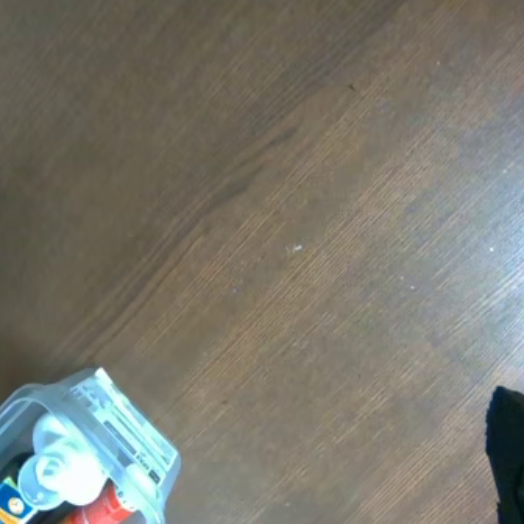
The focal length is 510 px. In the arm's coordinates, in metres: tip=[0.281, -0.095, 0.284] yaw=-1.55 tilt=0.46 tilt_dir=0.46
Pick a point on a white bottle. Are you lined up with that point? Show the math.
White bottle: pixel (61, 476)
Spot straight below the gripper: (286, 281)
Offset right in the picture ≈ -0.149 m
Offset up in the picture ≈ -0.135 m
Picture right, in the arm's axes = (cos(yaw), sin(yaw)) = (cos(-1.55), sin(-1.55)) = (0.021, -1.000)
Picture up, in the arm's axes = (-sin(yaw), cos(yaw)) = (1.000, 0.021)
Move = offset right × picture right + offset up × picture up = -0.149 × (0.021, -1.000) + (-0.135) × (1.000, 0.021) = (-0.138, 0.146) m
Target = tip + move = (0.281, -0.095) + (-0.138, 0.146) = (0.143, 0.051) m
Length of the move = √((-0.138)² + 0.146²) = 0.201 m
Lined up (within 0.02 m)? 0.201 ≥ 0.02, so no
